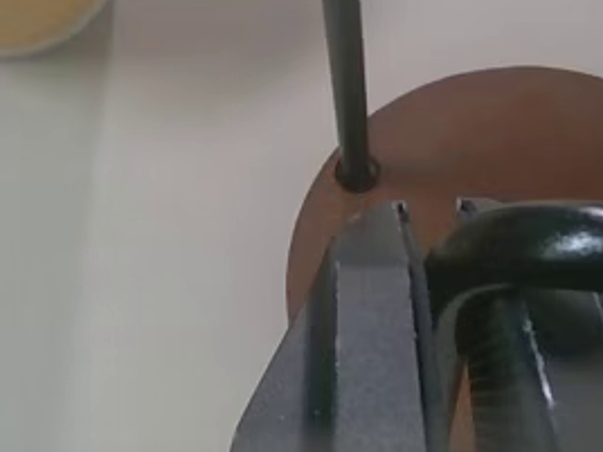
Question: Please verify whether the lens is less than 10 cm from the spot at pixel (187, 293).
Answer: No.

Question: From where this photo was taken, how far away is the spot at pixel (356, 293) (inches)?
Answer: 3.0 in.

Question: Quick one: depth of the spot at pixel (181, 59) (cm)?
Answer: 23.1 cm.

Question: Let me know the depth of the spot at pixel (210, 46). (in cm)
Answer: 23.2 cm.

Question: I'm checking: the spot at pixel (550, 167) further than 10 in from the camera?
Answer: No.

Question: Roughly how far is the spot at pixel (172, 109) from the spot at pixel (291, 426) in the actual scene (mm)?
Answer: 168 mm.

